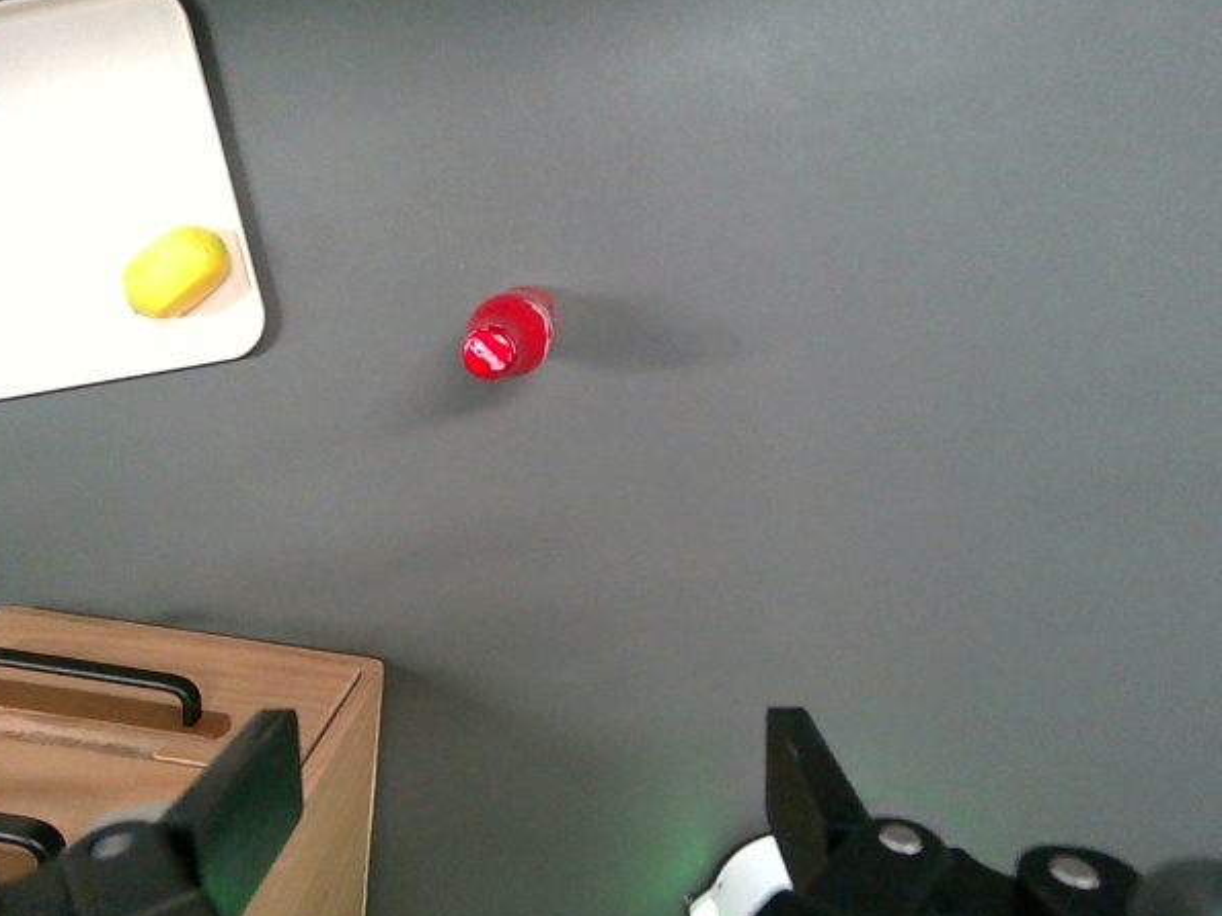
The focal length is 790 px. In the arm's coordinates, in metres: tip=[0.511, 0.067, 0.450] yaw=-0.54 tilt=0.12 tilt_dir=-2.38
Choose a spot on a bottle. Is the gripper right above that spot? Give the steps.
Bottle: at (512, 325)
Spot straight below the gripper: (582, 373)
Gap right in the image ≈ -0.033 m
Gap up in the image ≈ 0.050 m
Image right, in the arm's axes = (cos(yaw), sin(yaw)) = (cos(-0.54), sin(-0.54)) = (0.858, -0.514)
Image up, in the arm's axes = (-sin(yaw), cos(yaw)) = (0.514, 0.858)
Move = gap right × image right + gap up × image up = -0.033 × (0.858, -0.514) + 0.050 × (0.514, 0.858) = (-0.003, 0.060) m
Goal = tip + move = (0.511, 0.067) + (-0.003, 0.060) = (0.508, 0.127) m
Length of the move = √((-0.003)² + 0.060²) = 0.060 m
Lined up (within 0.02 m)? 0.060 ≥ 0.02, so no
